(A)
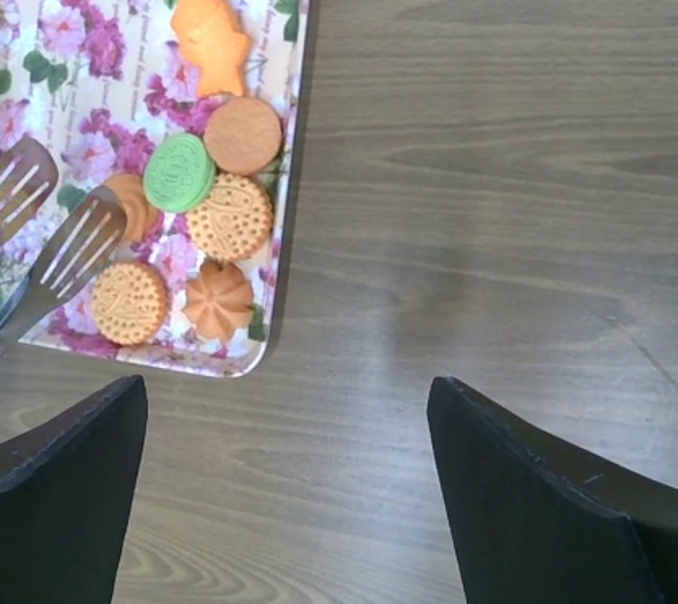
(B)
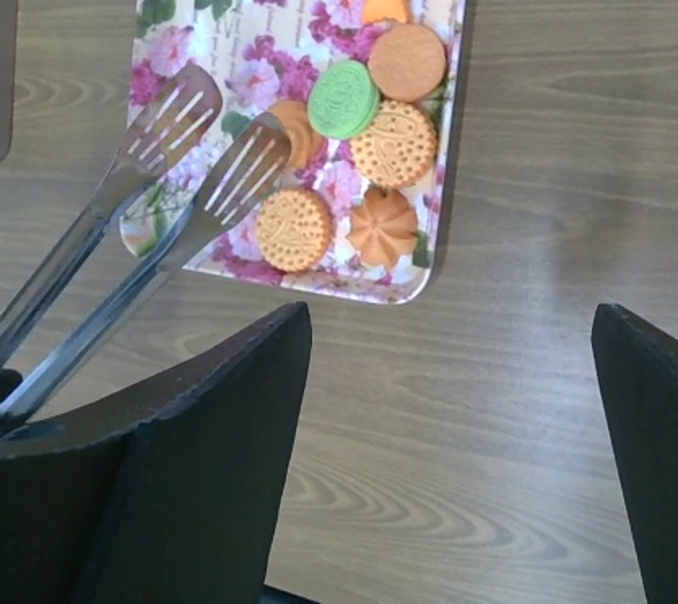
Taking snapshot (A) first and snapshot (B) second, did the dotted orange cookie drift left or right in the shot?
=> right
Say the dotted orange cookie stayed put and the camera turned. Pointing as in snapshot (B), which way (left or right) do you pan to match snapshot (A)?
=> right
